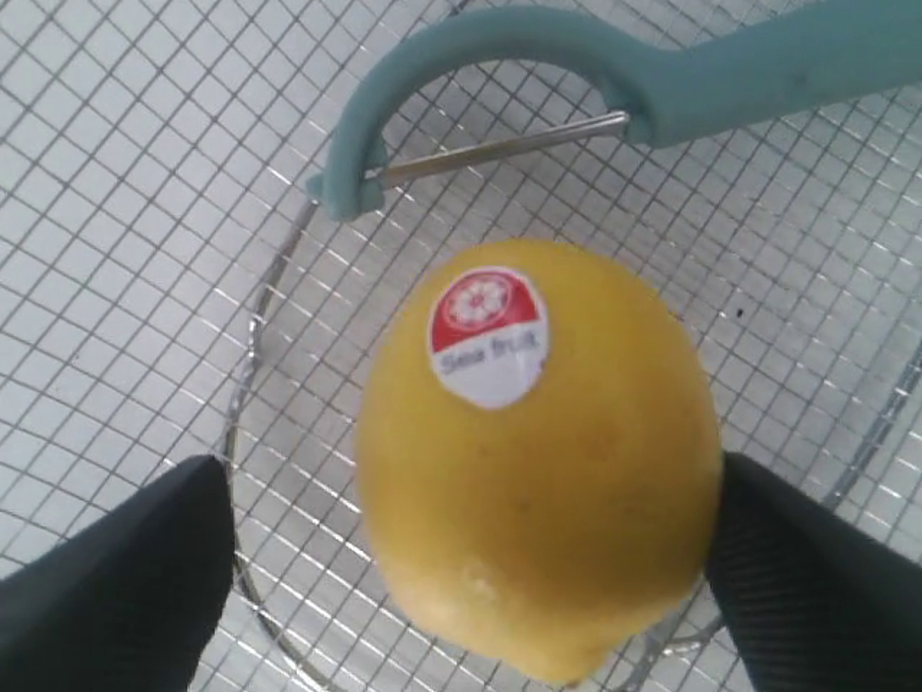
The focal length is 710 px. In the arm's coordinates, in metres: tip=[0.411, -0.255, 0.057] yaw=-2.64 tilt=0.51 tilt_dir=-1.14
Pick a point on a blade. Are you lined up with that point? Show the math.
Blade: at (497, 146)
Going straight down, the gripper lands at: (468, 503)
Error right in the image ≈ 0.007 m
Error up in the image ≈ 0.069 m
Image right, in the arm's axes = (cos(yaw), sin(yaw)) = (cos(-2.64), sin(-2.64)) = (-0.877, -0.481)
Image up, in the arm's axes = (-sin(yaw), cos(yaw)) = (0.481, -0.877)
Move = error right · image right + error up · image up = 0.007 · (-0.877, -0.481) + 0.069 · (0.481, -0.877) = (0.027, -0.064) m
Target = tip + move = (0.411, -0.255) + (0.027, -0.064) = (0.438, -0.319) m
Distance to move = √(0.027² + (-0.064)²) = 0.069 m
Lined up (within 0.02 m)? 0.069 ≥ 0.02, so no
